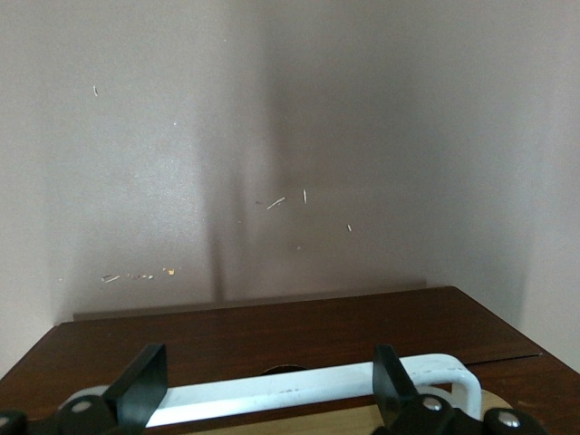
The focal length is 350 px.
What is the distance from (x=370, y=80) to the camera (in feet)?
0.89

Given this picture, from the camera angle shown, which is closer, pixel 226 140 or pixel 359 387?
pixel 359 387

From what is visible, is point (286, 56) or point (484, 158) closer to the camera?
point (286, 56)

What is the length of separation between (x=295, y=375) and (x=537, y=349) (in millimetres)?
184

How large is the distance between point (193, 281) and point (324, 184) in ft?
0.44

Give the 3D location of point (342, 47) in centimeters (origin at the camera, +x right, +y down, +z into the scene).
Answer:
(3.7, -13.0, 26.2)

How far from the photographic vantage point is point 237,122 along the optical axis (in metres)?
0.26

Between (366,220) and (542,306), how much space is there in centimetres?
21.0

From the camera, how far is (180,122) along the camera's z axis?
10.14 inches

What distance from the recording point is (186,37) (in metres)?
0.24

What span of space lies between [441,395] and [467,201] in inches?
7.48

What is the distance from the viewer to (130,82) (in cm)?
24.6

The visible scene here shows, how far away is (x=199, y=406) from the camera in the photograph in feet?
0.44

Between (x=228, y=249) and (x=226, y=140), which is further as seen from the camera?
(x=228, y=249)

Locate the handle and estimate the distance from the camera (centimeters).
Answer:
(299,389), 13.9 centimeters

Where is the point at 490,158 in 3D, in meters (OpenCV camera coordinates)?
(0.171, -0.055, 0.302)

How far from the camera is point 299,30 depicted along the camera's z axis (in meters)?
0.26

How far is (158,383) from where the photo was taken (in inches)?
5.61
